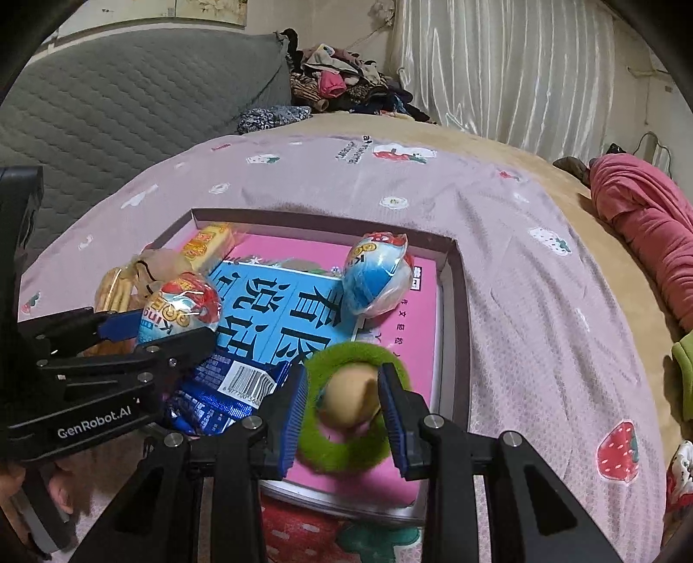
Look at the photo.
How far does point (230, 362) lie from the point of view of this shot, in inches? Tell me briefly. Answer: From the viewpoint of this photo, point (230, 362) is 5.7 in away.
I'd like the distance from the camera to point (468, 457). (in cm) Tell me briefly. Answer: The camera is separated from point (468, 457) by 5.7 cm.
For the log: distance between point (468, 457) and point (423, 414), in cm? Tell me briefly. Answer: Straight-line distance, point (468, 457) to point (423, 414): 2.5 cm.
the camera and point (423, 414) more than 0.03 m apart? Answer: yes
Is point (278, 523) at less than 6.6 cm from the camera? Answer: no
